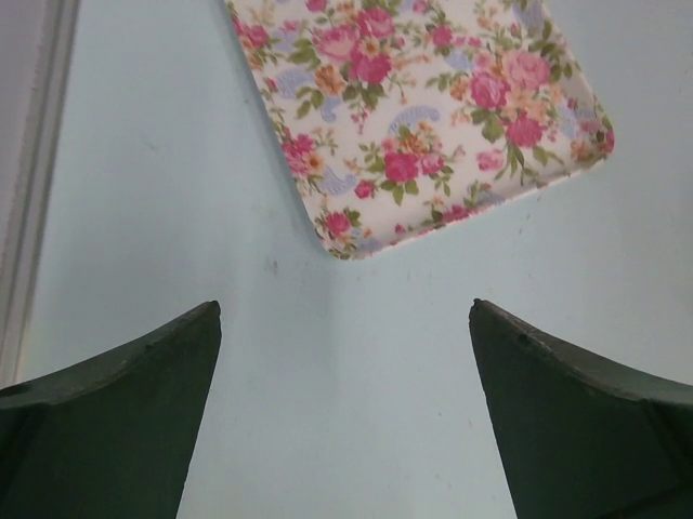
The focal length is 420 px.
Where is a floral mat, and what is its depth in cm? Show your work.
Position in the image: (433, 108)
Edge pixels: (276, 137), (555, 24)
Apparent span = √((555 - 276)² + (137 - 24)²) = 301 px
True span ≈ 21.4 cm
Distance from the camera = focal length × true span / apparent span = 420 × 21.4 / 301 = 29.9 cm
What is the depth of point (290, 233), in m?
0.296
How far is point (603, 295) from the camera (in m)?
0.280
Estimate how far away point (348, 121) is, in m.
0.306
